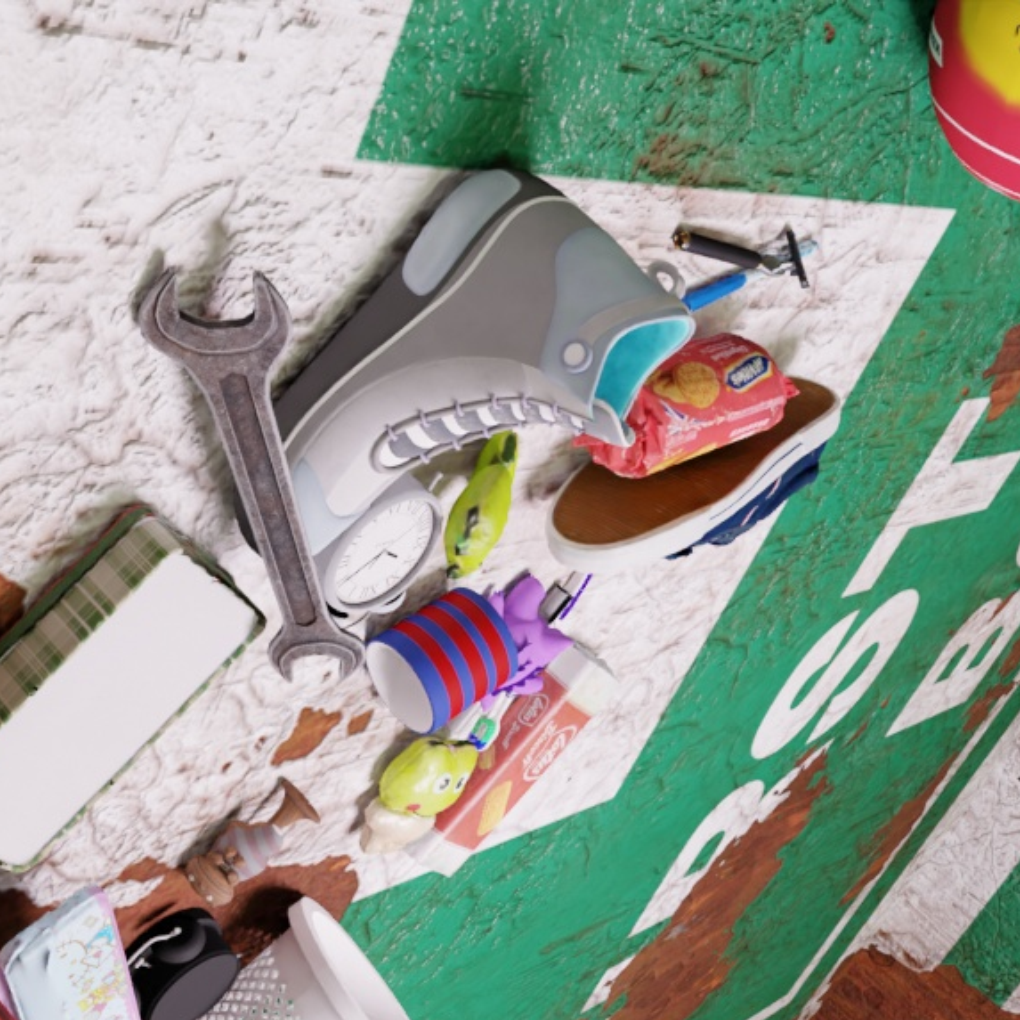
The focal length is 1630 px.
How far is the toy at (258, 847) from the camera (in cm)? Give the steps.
Opposite edges: (196, 892), (303, 793)
Real span ≈ 10.1 cm
Span in pixels = √((303 − 196)² + (892 − 793)²) = 146 px
Distance from the camera = focal length × real span / span in pixels = 1630 × 10.1 / 146 = 112.8 cm
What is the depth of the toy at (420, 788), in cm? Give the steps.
Opposite edges: (466, 740), (365, 853)
Real span ≈ 11.7 cm
Span in pixels = √((466 − 365)² + (853 − 740)²) = 152 px
Distance from the camera = focal length × real span / span in pixels = 1630 × 11.7 / 152 = 125.5 cm
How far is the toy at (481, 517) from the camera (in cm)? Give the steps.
Opposite edges: (518, 437), (448, 579)
Real span ≈ 9.9 cm
Span in pixels = √((518 − 448)² + (579 − 437)²) = 158 px
Distance from the camera = focal length × real span / span in pixels = 1630 × 9.9 / 158 = 102.1 cm
